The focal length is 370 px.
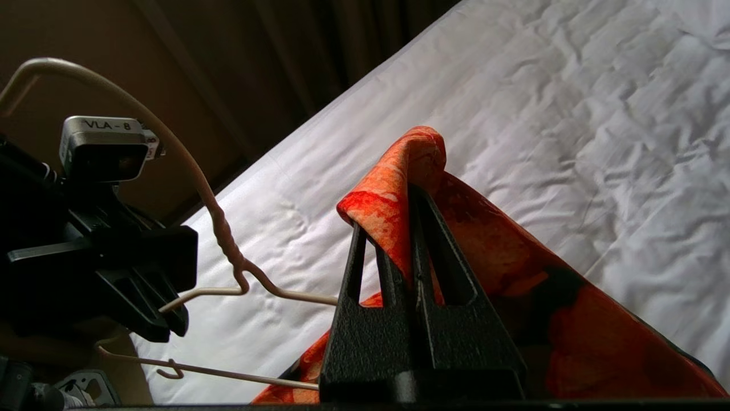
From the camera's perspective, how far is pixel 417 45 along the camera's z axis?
0.846m

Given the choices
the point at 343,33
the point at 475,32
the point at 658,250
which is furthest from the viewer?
the point at 343,33

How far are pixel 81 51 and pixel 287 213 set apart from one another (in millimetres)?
1060

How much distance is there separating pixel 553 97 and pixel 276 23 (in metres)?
1.209

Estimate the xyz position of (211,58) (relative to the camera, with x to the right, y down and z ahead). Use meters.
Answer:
(-0.618, -0.583, 1.448)

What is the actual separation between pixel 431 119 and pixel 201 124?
48.67 inches

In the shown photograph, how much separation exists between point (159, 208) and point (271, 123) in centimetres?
62.6

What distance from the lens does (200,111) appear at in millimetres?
1560

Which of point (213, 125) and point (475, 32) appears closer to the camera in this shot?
point (475, 32)

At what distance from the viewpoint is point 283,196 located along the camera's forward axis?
2.257 feet

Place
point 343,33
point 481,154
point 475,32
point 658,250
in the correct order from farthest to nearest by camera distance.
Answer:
1. point 343,33
2. point 475,32
3. point 481,154
4. point 658,250

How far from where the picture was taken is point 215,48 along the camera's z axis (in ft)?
4.694

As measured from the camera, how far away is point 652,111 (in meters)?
0.613

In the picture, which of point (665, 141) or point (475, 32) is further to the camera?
point (475, 32)

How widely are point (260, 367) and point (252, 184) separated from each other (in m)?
0.342

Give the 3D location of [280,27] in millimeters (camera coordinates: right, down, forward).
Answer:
(-358, -734, 1505)

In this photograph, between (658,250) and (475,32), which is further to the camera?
(475,32)

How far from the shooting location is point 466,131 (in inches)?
26.86

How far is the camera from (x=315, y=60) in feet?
5.477

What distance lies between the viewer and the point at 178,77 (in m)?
1.424

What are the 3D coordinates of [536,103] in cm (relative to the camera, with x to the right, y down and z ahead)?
(31.0, -18.8, 67.3)

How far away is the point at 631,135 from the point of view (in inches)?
23.60

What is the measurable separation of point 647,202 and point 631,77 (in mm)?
256
